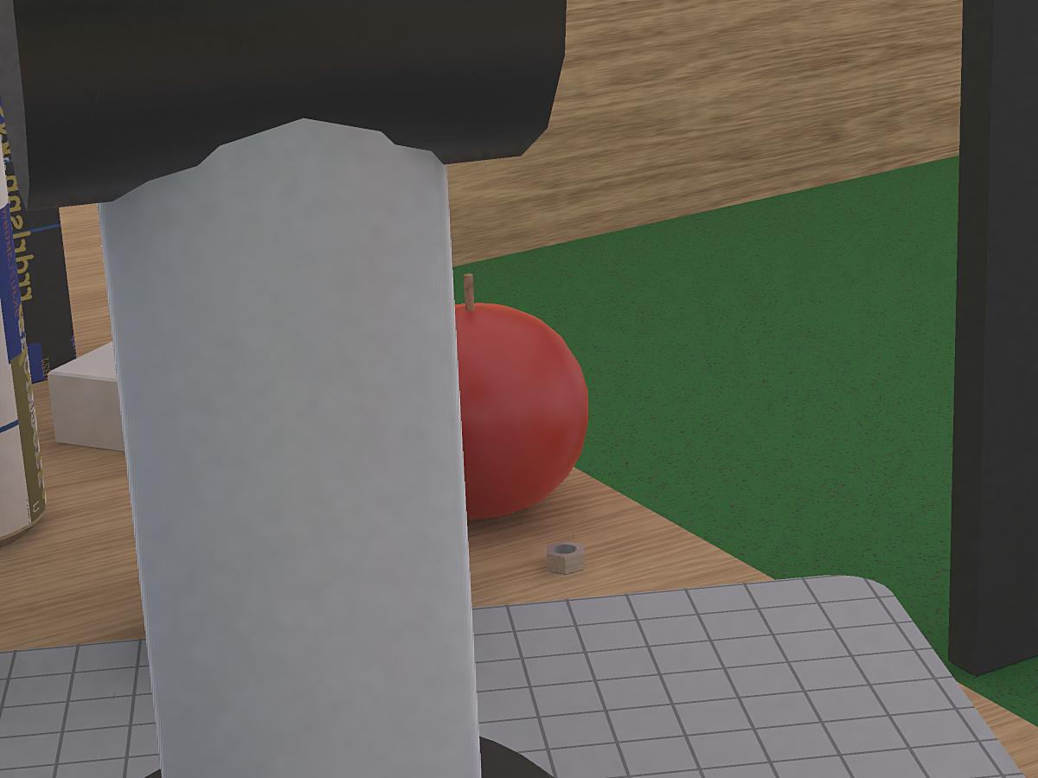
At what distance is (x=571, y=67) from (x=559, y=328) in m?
0.575

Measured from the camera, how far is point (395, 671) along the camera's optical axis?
325 mm

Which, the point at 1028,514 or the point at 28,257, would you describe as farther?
the point at 1028,514

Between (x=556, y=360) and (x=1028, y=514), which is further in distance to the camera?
(x=1028, y=514)

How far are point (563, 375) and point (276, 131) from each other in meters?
0.279

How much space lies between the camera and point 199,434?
1.015 ft

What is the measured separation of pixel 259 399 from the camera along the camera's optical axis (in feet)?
1.001

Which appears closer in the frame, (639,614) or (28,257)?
(639,614)

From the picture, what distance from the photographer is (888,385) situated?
267.4cm

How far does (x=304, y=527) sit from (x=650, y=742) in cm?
16.6

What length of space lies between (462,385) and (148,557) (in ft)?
0.764

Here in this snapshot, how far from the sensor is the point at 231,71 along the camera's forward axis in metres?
0.282

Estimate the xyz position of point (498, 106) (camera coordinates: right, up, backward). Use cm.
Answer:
(-0.3, 4.1, -30.2)

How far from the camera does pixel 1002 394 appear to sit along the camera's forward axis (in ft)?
5.943

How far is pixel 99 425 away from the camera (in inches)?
25.60

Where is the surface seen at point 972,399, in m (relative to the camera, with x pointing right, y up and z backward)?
(0.394, -0.009, -1.814)

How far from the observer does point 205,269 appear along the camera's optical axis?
300mm
